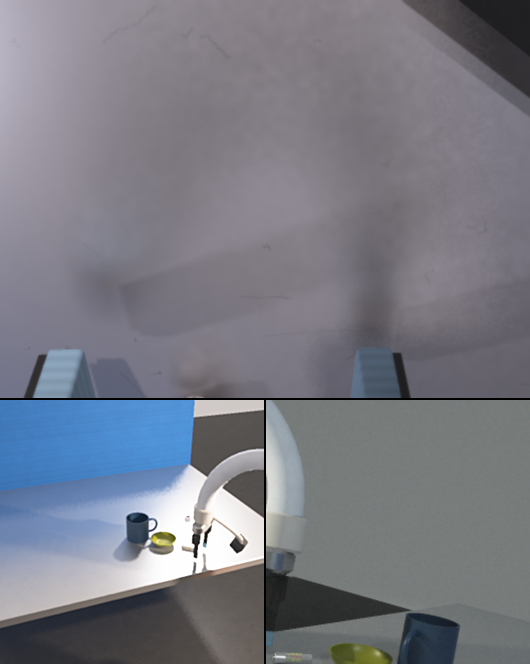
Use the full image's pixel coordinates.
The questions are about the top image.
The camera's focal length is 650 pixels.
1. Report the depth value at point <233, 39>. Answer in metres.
0.104 m
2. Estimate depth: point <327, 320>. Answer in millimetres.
145 mm
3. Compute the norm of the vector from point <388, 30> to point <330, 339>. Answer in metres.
0.076 m
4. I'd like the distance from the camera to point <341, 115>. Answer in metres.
0.111 m
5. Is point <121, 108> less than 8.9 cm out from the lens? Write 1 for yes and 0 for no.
0
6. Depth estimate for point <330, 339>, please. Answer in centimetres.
14.9 cm
